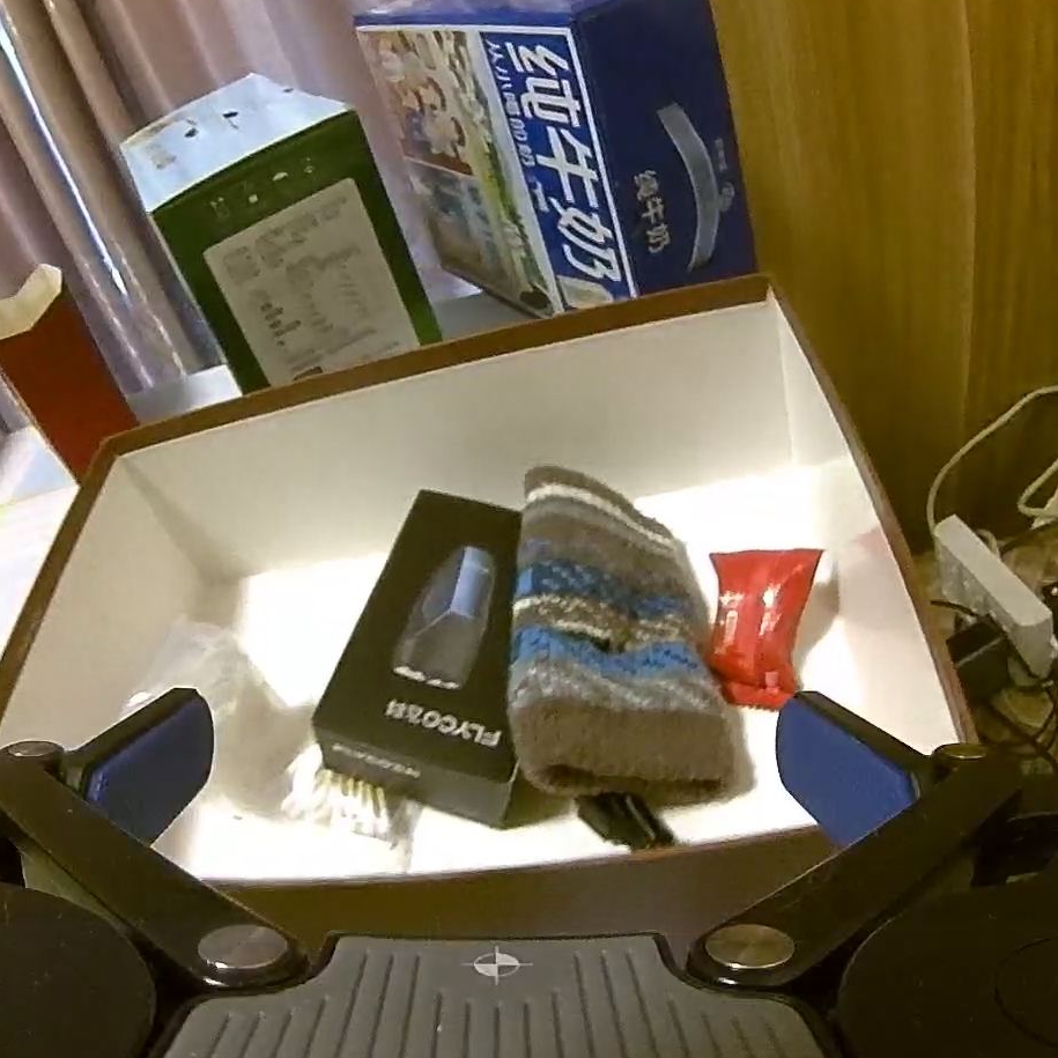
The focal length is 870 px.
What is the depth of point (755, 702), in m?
0.334
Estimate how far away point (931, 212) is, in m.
0.618
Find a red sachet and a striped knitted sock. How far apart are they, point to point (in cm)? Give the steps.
Red sachet: pixel (763, 590), depth ≈ 34.1 cm
Striped knitted sock: pixel (615, 704), depth ≈ 30.2 cm
Gap across the image ≈ 7.6 cm
Depth gap = 34.1 - 30.2 = 3.9 cm
Straight-line distance = √(gap across the image² + depth gap²) = √(7.6² + 3.9²) = 8.5 cm
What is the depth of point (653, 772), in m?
0.294
